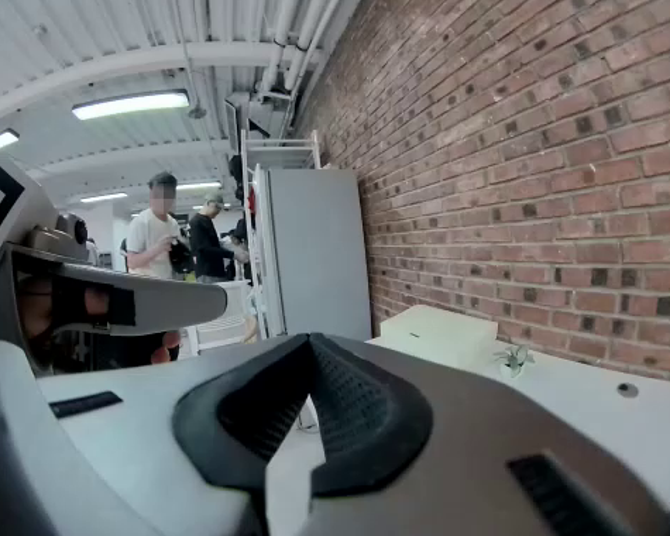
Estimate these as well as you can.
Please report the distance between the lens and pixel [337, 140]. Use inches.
Pixel [337, 140] sits about 54.1 inches away.
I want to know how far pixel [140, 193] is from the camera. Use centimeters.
The camera is 310.6 centimeters from pixel [140, 193].
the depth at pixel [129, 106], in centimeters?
That's 107.1 centimeters.
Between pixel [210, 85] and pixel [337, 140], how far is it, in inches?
68.8 inches
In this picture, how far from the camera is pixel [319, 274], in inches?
About 43.8 inches from the camera.
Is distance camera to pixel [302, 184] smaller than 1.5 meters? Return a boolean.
True
